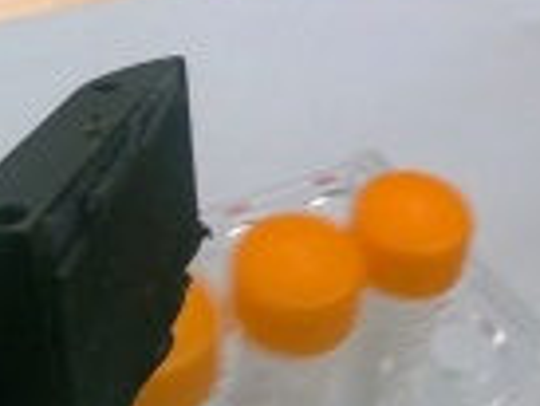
Operator: closer one? pixel 463,13 / pixel 242,195
Robot: pixel 242,195
Operator: Between pixel 222,191 and pixel 396,400, which is at greater depth?
Robot: pixel 222,191
Operator: Say the depth of pixel 214,25. [centimeters]
Robot: 40.7
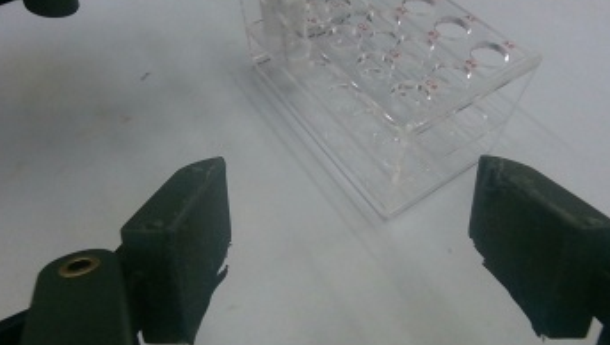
Operator: closer one? pixel 351,342 / pixel 447,239
Robot: pixel 351,342
Operator: Between pixel 328,125 and pixel 502,251, which is at greater depth?
Robot: pixel 328,125
Operator: Say the depth of pixel 54,322. [centimeters]
Robot: 5.7
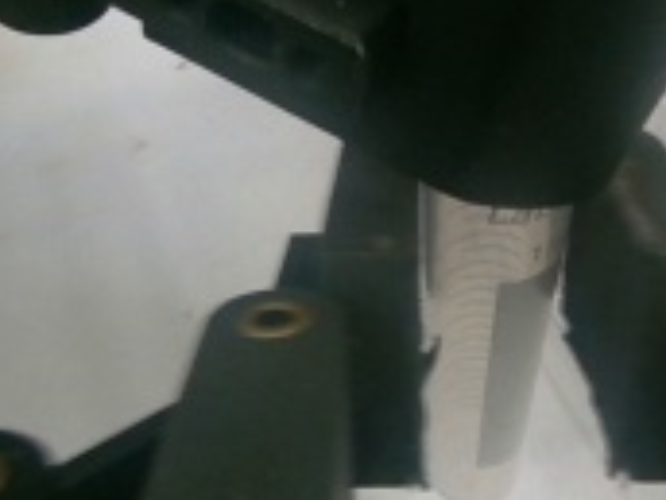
Operator: closer one? pixel 532,273 / pixel 249,377
Robot: pixel 249,377
Operator: Between pixel 358,118 and pixel 238,288, which is at greater depth?
Robot: pixel 238,288
Operator: Say the depth of pixel 485,463. [centimeters]
Robot: 12.6
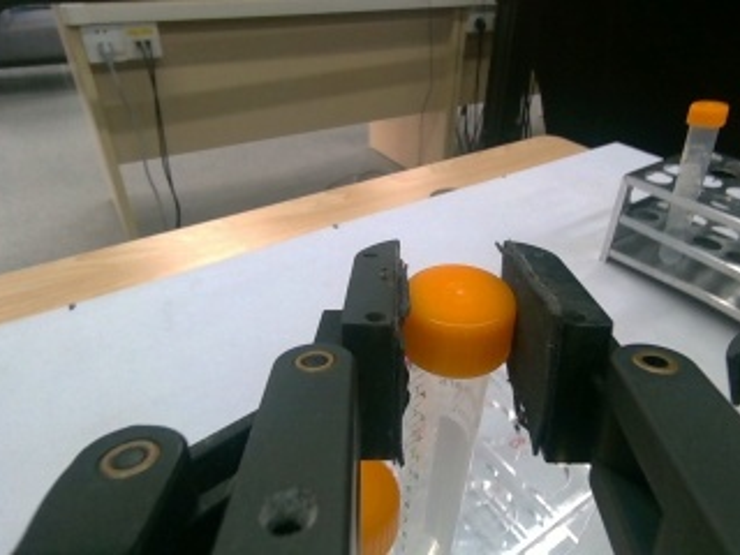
Operator: closer one? pixel 109,40 / pixel 8,109
Robot: pixel 109,40
Operator: Between pixel 357,40 and pixel 75,68, which is at greater depth?
Robot: pixel 357,40
Operator: Say the depth of pixel 26,345. [centimeters]
Robot: 30.7
